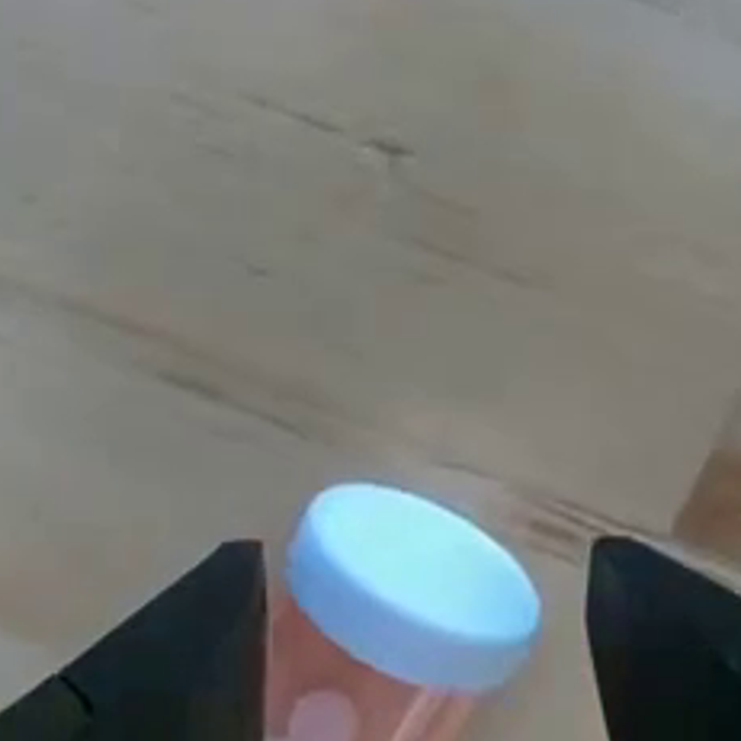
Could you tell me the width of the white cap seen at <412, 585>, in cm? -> 2.0
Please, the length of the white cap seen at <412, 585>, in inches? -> 1.1
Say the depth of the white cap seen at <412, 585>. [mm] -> 110
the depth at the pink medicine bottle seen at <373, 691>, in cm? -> 11.9
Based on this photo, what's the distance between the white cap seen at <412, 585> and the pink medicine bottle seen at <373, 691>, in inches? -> 0.7
